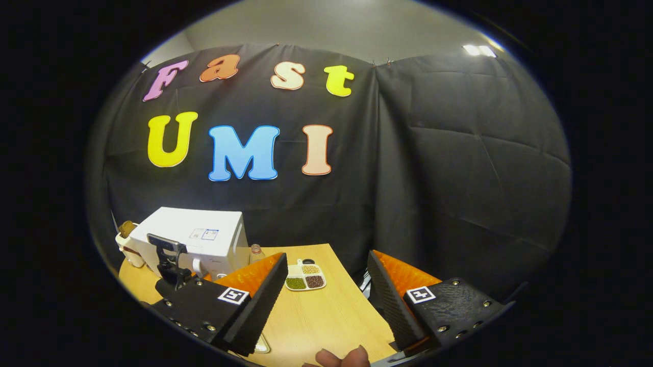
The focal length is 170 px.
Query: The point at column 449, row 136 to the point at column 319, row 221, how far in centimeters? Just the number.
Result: 74.1
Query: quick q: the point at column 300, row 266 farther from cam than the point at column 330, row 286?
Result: yes
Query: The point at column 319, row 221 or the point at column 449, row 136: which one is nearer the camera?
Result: point at column 449, row 136
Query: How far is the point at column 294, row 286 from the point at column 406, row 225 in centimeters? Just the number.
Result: 54.0
